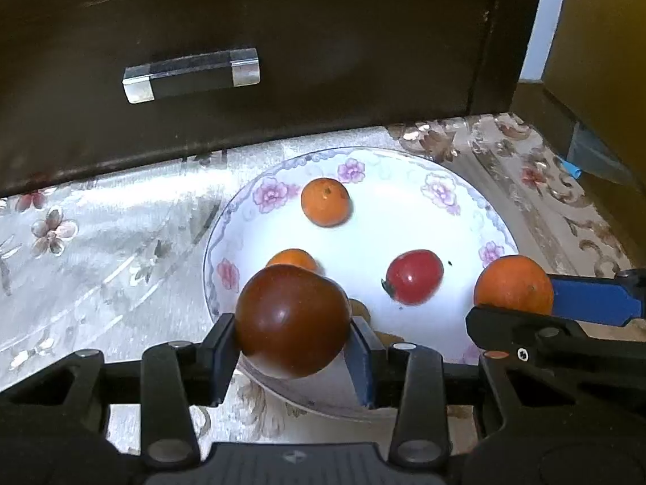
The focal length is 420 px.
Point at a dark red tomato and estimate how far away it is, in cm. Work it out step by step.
Pixel: (415, 273)
Opposite edges: (395, 300), (431, 252)
Size in the image = √((431 - 395)² + (300 - 252)²) = 60 px
Physical size ≈ 3.4 cm
Depth = focal length · physical size / size in the image = 420 · 3.4 / 60 = 23.8 cm
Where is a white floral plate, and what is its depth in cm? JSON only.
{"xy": [408, 202], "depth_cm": 27.9}
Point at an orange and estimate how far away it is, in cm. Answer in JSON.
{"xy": [512, 281], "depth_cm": 15.1}
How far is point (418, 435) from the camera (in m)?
0.066
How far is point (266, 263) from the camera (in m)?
0.233
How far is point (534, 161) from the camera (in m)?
0.321
